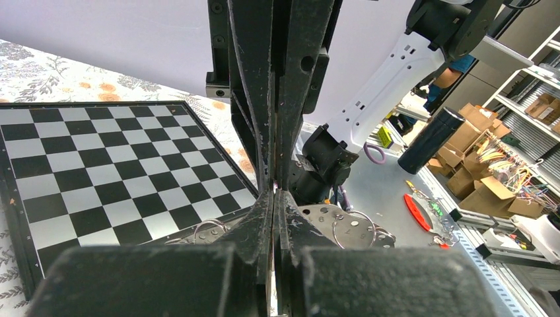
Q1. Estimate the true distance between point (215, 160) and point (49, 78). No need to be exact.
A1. The vector from point (215, 160) to point (49, 78) has a length of 14 inches.

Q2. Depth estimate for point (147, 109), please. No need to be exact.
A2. From the viewpoint of this photo, point (147, 109) is 21 inches away.

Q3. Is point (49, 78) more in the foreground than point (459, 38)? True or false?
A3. False

